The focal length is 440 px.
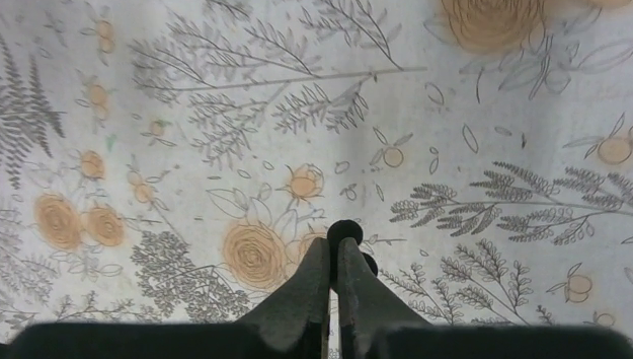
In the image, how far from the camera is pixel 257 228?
23.9 centimetres

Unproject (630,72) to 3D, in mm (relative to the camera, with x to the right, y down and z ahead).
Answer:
(118, -40, 159)

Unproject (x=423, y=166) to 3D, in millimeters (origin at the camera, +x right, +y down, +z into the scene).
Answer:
(49, -6, 197)

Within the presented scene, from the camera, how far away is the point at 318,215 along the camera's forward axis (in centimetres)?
22.4

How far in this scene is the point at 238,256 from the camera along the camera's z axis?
0.817 ft

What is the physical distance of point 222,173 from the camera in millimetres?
238

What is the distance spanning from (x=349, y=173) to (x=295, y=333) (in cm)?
14.3

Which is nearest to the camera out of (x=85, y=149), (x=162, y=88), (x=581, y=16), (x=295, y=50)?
(x=581, y=16)

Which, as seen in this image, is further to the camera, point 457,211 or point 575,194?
point 457,211

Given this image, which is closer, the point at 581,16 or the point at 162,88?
the point at 581,16

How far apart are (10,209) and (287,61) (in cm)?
23.5

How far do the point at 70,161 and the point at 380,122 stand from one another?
198 mm

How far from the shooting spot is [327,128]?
0.687ft

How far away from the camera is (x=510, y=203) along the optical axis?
0.614ft

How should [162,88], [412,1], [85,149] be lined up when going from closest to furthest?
[412,1] → [162,88] → [85,149]

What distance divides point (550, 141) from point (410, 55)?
0.223 ft

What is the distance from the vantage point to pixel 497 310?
0.661 ft

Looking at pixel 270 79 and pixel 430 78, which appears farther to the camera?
pixel 270 79

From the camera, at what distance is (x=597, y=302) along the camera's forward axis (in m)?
0.18

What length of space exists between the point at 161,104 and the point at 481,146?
16.6 cm

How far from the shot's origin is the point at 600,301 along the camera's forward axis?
0.18 meters

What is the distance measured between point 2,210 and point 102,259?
8.9 centimetres

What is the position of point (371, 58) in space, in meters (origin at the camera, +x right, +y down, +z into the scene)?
(0.024, -0.053, 0.194)
